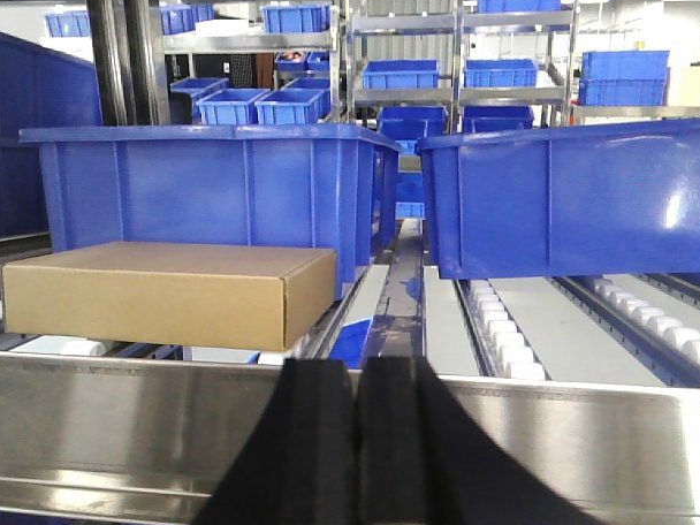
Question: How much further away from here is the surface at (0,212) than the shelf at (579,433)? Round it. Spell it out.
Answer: Fifty-three centimetres.

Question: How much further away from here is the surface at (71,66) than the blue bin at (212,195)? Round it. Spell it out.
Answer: Forty-two centimetres.

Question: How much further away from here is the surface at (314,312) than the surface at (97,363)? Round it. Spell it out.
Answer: Fifteen centimetres.

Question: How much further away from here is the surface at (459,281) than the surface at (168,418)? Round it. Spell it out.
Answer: Thirty-eight centimetres.

